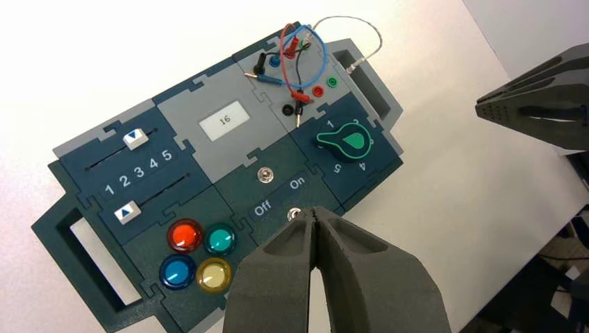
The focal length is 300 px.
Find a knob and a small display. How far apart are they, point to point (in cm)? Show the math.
Knob: at (344, 142), depth ≈ 33.2 cm
Small display: at (224, 120), depth ≈ 32.5 cm
Gap in the image plane ≈ 13.3 cm
Depth gap = 33.2 − 32.5 = 0.7 cm
Total distance = √(gap in the image plane² + depth gap²) = √(13.3² + 0.7²) = 13.3 cm
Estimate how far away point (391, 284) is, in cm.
7.2
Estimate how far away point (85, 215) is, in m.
0.272
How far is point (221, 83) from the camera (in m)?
0.332
